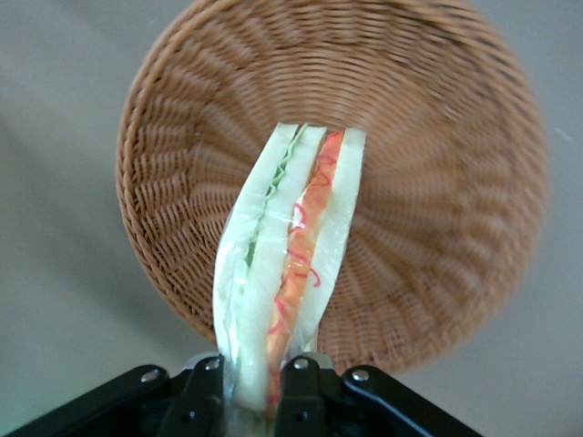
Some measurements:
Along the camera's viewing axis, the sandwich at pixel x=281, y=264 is 0.136 m out.
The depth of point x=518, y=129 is 0.201 m.
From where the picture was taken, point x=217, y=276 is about 0.136 m away.
